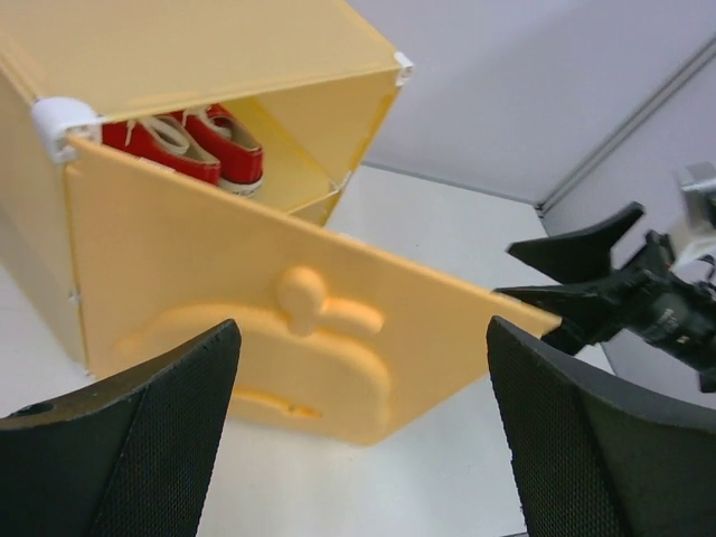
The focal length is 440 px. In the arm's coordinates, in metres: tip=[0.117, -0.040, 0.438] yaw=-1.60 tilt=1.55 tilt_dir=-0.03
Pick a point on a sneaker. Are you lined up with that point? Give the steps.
Sneaker: at (160, 140)
Going straight down, the gripper lands at: (197, 522)
Offset right in the picture ≈ -0.130 m
Offset up in the picture ≈ 0.284 m
Picture right, in the arm's axes = (cos(yaw), sin(yaw)) = (cos(-1.60), sin(-1.60)) = (-0.029, -1.000)
Picture up, in the arm's axes = (-sin(yaw), cos(yaw)) = (1.000, -0.029)
Move = offset right · picture right + offset up · picture up = -0.130 · (-0.029, -1.000) + 0.284 · (1.000, -0.029) = (0.288, 0.122) m
New position = tip + move = (0.117, -0.040) + (0.288, 0.122) = (0.405, 0.082) m
Length of the move = √(0.288² + 0.122²) = 0.313 m
Lined up (within 0.02 m)? 0.313 ≥ 0.02, so no
